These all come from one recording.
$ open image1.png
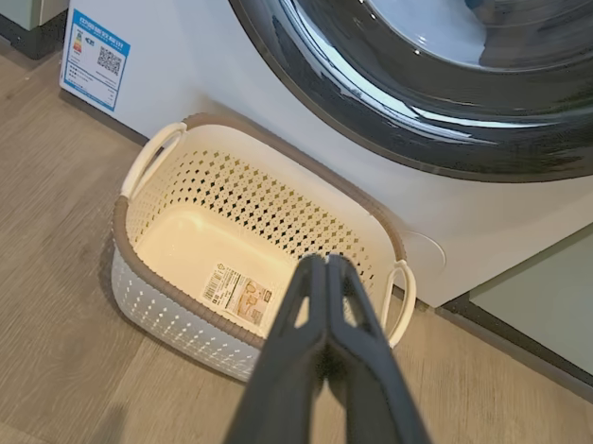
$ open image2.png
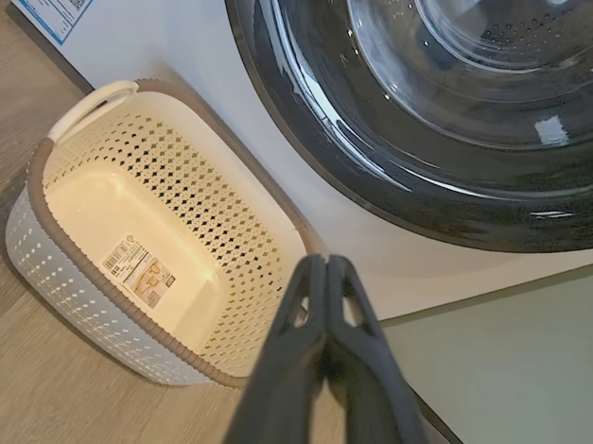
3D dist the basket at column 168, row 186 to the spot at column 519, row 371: 51.9cm
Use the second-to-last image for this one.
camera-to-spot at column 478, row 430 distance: 63.8cm
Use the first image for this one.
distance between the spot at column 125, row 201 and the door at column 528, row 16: 37.0cm
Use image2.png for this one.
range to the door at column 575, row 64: 35.4cm
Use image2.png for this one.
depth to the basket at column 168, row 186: 57.5cm
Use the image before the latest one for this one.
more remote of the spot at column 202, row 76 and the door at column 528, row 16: The spot at column 202, row 76
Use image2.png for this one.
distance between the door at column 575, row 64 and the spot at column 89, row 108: 40.2cm
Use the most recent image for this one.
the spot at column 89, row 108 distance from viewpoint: 39.3cm
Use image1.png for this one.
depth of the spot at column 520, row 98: 38.7cm
